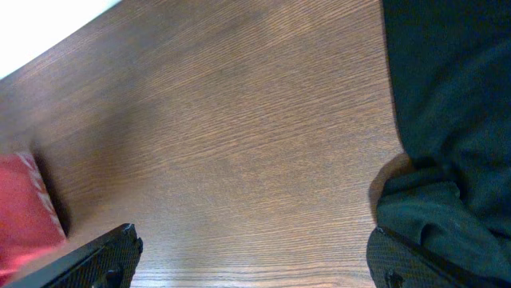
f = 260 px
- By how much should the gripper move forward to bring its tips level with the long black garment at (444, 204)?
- About 4.3 in along the axis.
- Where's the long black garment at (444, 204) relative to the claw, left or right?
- From what I can see, right.
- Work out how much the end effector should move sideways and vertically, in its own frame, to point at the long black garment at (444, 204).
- Move 6.5 in to the right and 2.7 in down.
